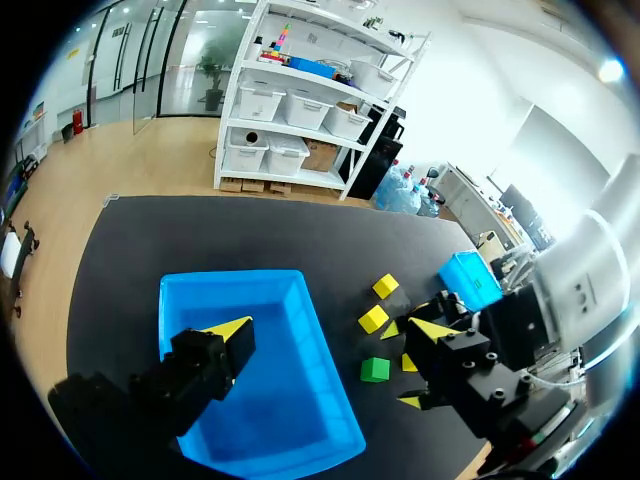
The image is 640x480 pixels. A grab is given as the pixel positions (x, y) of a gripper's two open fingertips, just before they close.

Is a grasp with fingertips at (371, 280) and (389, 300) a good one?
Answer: Yes

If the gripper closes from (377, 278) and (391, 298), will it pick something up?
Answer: Yes

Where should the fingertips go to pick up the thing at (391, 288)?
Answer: [[377, 270], [389, 307]]

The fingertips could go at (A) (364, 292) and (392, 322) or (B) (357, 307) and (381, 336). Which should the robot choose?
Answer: B

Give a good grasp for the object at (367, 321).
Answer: [[364, 307], [376, 335]]

